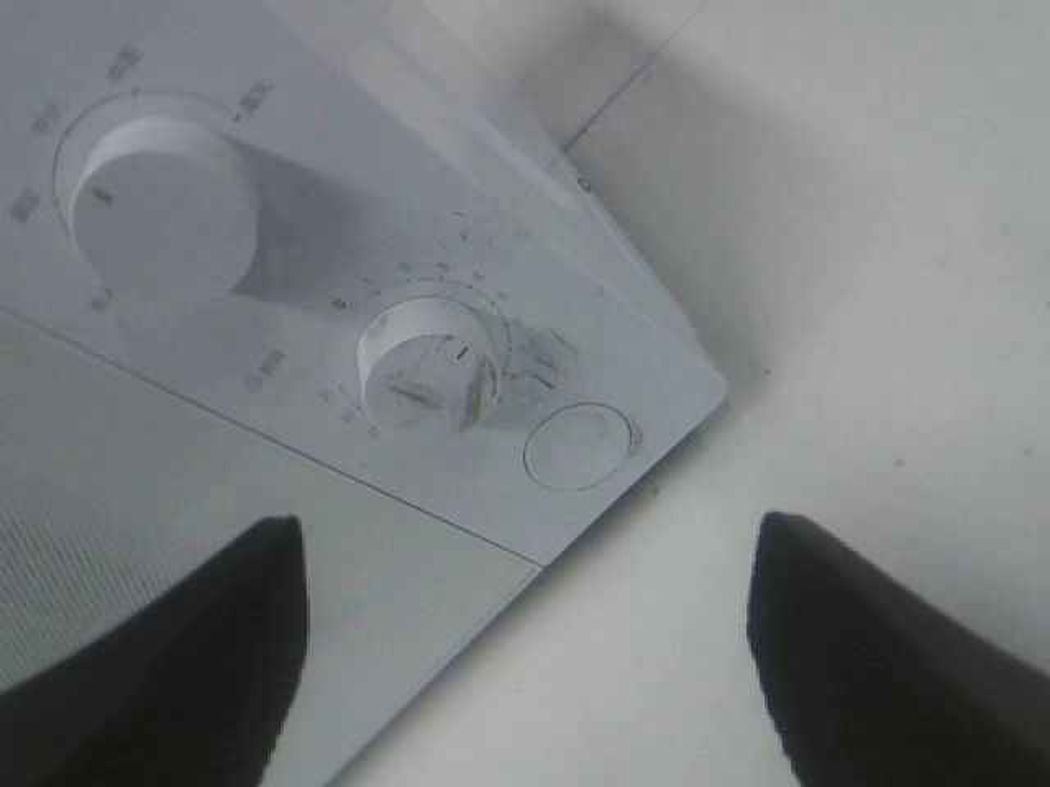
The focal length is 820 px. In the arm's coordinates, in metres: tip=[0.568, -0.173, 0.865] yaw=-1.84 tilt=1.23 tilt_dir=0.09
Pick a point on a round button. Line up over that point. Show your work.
Round button: pixel (578, 446)
Where the gripper would land: (910, 759)
Error right in the picture ≈ -0.058 m
Error up in the picture ≈ 0.094 m
Picture right, in the arm's axes = (cos(yaw), sin(yaw)) = (cos(-1.84), sin(-1.84)) = (-0.266, -0.964)
Picture up, in the arm's axes = (-sin(yaw), cos(yaw)) = (0.964, -0.266)
Move = error right · picture right + error up · picture up = -0.058 · (-0.266, -0.964) + 0.094 · (0.964, -0.266) = (0.106, 0.031) m
Target = tip + move = (0.568, -0.173) + (0.106, 0.031) = (0.674, -0.142) m
Distance to move = √(0.106² + 0.031²) = 0.110 m
Already lined up (within 0.02 m)? 0.110 ≥ 0.02, so no
